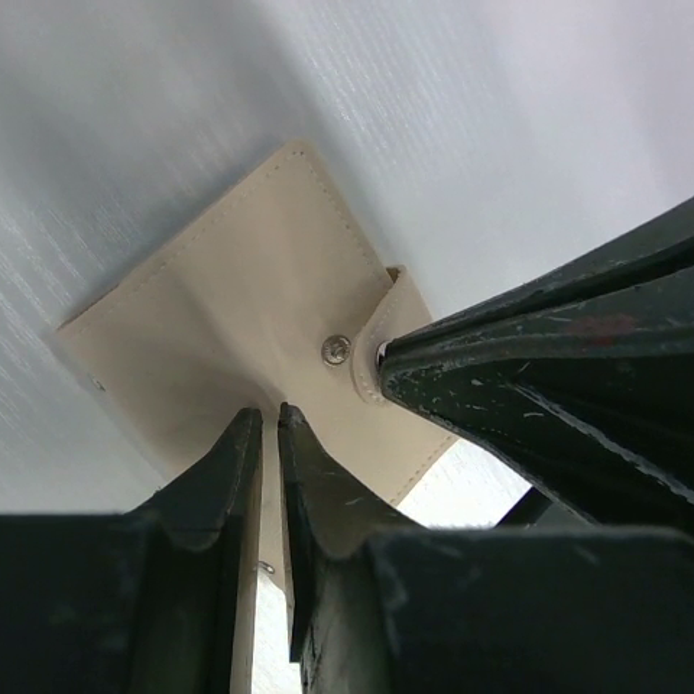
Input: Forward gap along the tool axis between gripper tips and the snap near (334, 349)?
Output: Approximately 0.7 in.
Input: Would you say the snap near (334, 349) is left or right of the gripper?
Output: Right!
